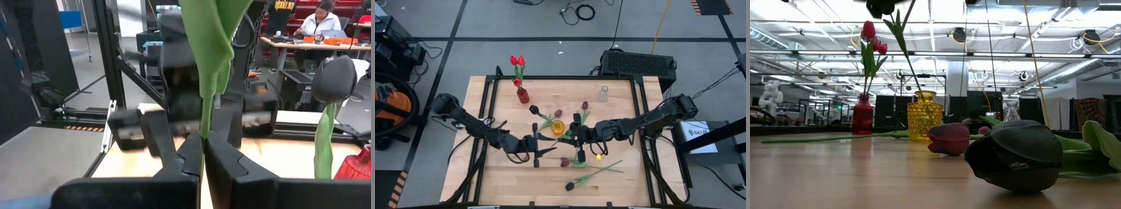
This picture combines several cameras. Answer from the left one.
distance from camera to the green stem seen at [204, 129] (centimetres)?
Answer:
9.9
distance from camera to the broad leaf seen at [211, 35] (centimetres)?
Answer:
8.0
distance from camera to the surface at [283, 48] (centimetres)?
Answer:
272.0
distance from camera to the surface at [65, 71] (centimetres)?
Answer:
260.2
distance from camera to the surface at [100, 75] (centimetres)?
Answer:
344.7
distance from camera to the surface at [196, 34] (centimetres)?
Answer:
8.3
